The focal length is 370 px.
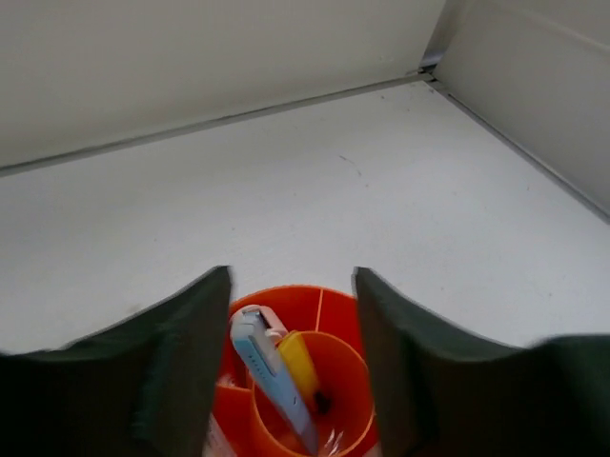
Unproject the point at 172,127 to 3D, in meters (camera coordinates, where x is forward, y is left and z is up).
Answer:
(0.481, 0.175, 0.139)

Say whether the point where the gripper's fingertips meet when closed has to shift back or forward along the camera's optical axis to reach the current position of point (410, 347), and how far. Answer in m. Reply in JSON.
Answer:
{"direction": "back", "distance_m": 0.079}

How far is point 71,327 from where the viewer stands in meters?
0.30

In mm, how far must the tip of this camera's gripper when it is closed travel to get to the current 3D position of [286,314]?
110

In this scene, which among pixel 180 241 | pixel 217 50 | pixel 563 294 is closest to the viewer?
pixel 180 241

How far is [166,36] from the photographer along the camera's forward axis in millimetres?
399

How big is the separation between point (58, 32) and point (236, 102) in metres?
0.22

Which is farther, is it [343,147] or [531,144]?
[531,144]

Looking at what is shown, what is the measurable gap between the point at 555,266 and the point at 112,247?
476mm

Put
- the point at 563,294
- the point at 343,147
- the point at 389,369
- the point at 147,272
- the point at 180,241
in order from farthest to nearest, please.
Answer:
the point at 343,147 → the point at 563,294 → the point at 180,241 → the point at 147,272 → the point at 389,369

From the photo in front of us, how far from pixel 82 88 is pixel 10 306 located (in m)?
0.23

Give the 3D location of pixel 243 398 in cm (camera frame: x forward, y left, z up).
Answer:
(19.9, 3.5, -8.8)

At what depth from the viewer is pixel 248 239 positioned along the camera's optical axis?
381 mm

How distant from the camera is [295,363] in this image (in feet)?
0.65

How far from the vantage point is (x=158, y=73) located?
42.5 centimetres

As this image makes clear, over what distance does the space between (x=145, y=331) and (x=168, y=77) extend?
0.43 meters

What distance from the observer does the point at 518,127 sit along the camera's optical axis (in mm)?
623

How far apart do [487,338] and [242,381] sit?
0.25 meters

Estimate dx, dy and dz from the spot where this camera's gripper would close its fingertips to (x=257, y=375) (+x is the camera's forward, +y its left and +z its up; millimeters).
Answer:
(23, 17, -50)

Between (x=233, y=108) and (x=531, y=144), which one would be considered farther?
(x=531, y=144)

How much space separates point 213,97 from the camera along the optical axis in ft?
1.60

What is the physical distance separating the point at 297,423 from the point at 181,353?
0.13 meters

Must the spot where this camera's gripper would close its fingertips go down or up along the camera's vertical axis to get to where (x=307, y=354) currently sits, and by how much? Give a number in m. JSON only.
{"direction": "down", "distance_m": 0.050}

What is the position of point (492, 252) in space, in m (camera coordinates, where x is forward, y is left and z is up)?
(0.423, -0.210, -0.022)

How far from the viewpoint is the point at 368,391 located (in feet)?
0.62

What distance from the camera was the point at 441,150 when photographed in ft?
1.75

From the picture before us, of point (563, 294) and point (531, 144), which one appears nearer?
point (563, 294)
